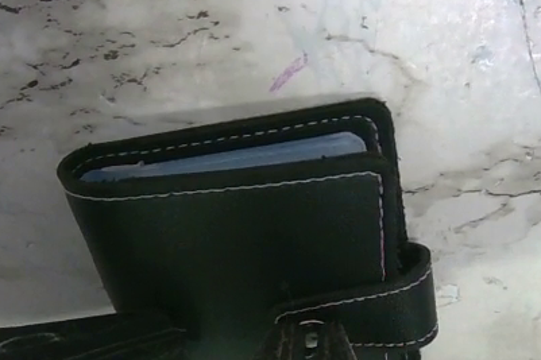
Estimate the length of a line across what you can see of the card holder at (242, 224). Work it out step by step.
Physical span ≈ 8.1 cm
Opposite edges: (110, 296), (422, 245)
Apparent span = √((422 − 110)² + (296 − 245)²) = 316 px
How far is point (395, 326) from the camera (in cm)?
14.8
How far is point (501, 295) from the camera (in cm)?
16.8
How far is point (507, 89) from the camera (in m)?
0.131
